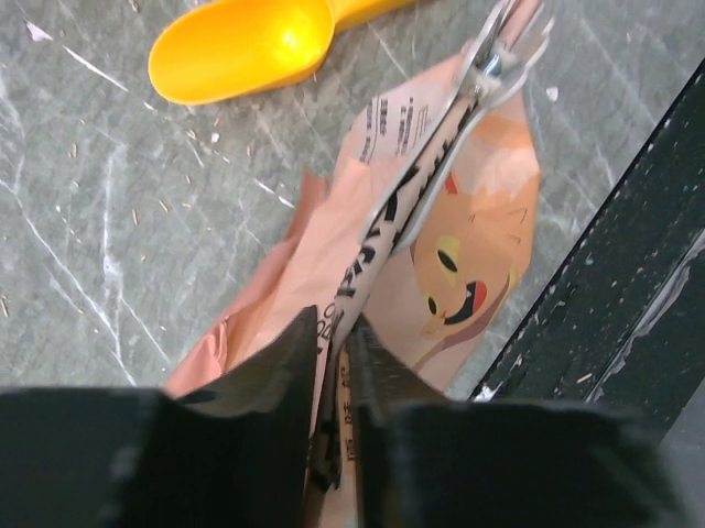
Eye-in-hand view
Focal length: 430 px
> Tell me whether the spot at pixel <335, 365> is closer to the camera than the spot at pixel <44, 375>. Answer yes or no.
Yes
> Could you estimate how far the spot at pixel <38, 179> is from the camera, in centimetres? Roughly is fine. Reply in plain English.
In this image, the depth of the spot at pixel <38, 179> is roughly 32 centimeters.
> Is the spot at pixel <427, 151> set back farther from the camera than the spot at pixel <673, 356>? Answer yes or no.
No
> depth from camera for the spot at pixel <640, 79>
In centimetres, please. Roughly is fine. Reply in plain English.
Seen from the camera, the spot at pixel <640, 79> lies at a depth of 30 centimeters.
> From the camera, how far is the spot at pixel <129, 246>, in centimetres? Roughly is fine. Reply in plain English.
Relative to the camera, the spot at pixel <129, 246> sits at a depth of 31 centimeters.
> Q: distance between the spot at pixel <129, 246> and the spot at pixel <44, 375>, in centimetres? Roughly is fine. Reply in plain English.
The spot at pixel <129, 246> and the spot at pixel <44, 375> are 11 centimeters apart.
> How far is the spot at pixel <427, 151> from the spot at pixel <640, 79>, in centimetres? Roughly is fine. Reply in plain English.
The direct distance between the spot at pixel <427, 151> and the spot at pixel <640, 79> works out to 26 centimeters.
